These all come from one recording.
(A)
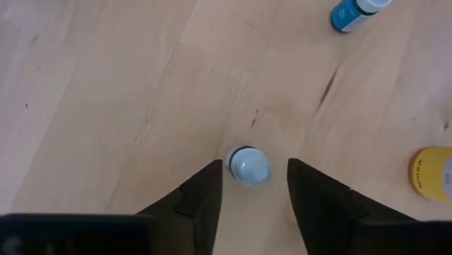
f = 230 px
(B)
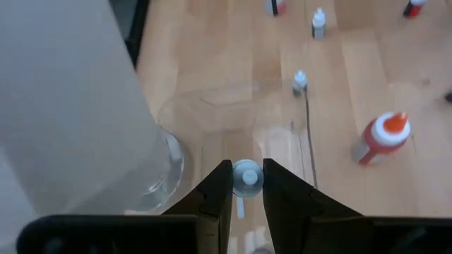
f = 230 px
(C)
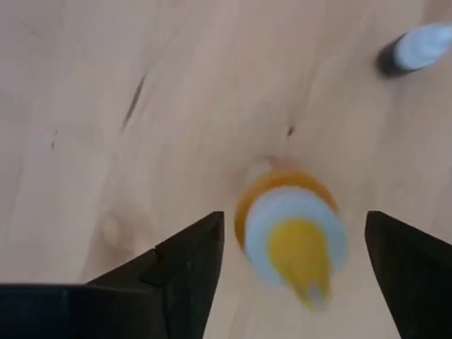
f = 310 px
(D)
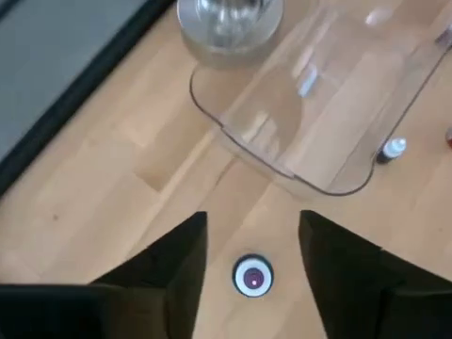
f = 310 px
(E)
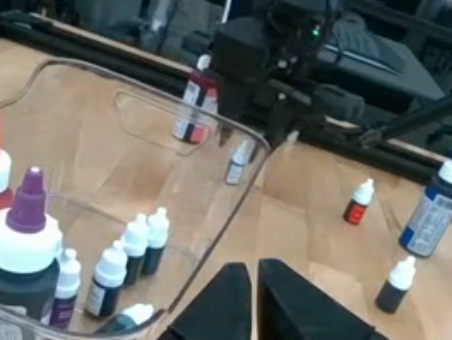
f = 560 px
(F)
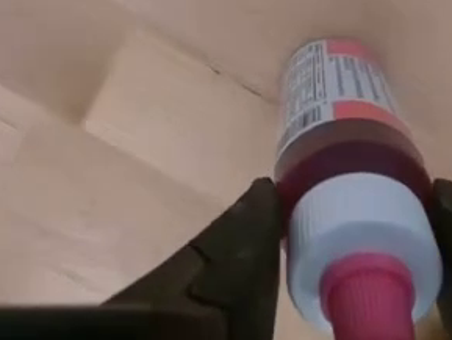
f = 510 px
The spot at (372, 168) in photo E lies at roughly 30.0 in from the camera.
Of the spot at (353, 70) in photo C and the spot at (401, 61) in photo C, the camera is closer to the spot at (401, 61) in photo C.
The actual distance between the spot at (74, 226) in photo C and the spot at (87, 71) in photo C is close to 3.5 in.
